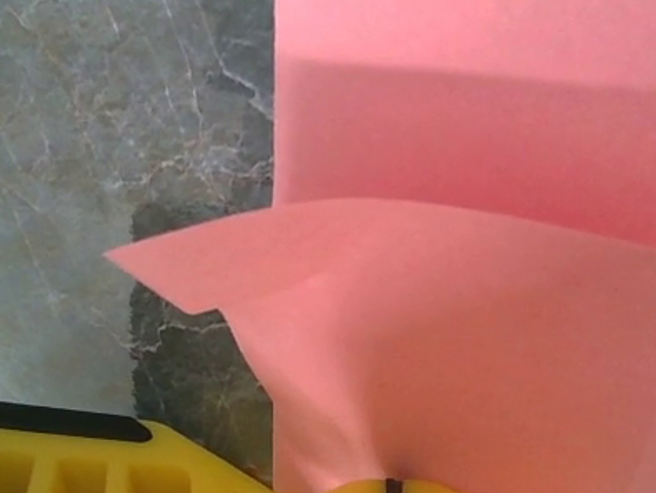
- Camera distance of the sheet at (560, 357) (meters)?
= 0.071
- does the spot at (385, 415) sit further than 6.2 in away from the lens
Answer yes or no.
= no
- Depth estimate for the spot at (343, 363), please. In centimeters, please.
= 9.0
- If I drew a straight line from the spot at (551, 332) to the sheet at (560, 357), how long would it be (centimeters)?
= 0.3
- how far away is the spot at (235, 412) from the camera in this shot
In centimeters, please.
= 11.4
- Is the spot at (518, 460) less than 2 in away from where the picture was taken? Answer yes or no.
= no
